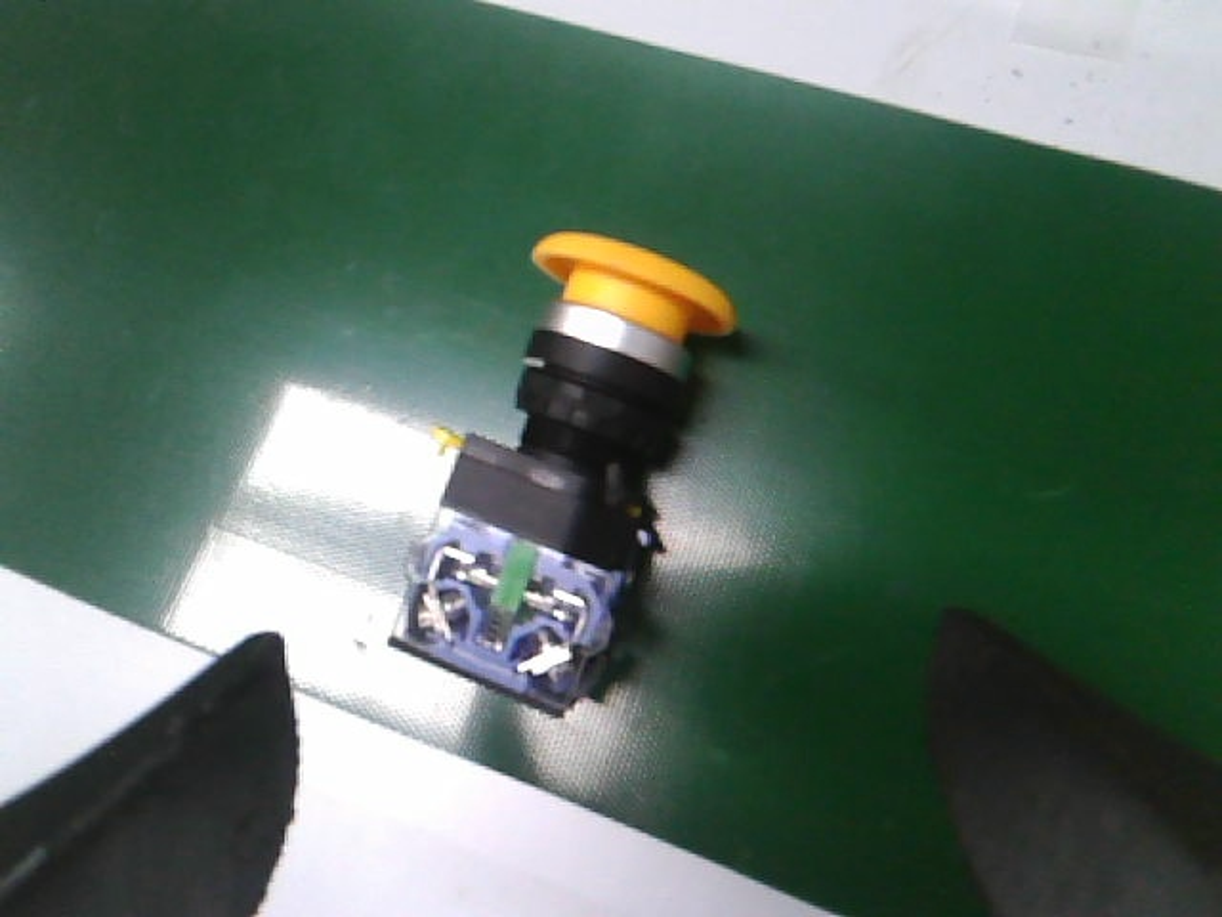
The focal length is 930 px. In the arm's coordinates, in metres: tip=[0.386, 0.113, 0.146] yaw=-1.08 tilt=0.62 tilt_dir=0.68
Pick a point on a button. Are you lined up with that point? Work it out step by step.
Button: pixel (573, 470)
Spot straight below the gripper: (665, 685)
Error right in the picture ≈ -0.012 m
Error up in the picture ≈ 0.036 m
Picture right, in the arm's axes = (cos(yaw), sin(yaw)) = (cos(-1.08), sin(-1.08)) = (0.471, -0.882)
Picture up, in the arm's axes = (-sin(yaw), cos(yaw)) = (0.882, 0.471)
Move = error right · picture right + error up · picture up = -0.012 · (0.471, -0.882) + 0.036 · (0.882, 0.471) = (0.026, 0.028) m
New position = tip + move = (0.386, 0.113) + (0.026, 0.028) = (0.412, 0.141) m
Distance to move = √(0.026² + 0.028²) = 0.038 m
Lined up (within 0.02 m)? 0.038 ≥ 0.02, so no
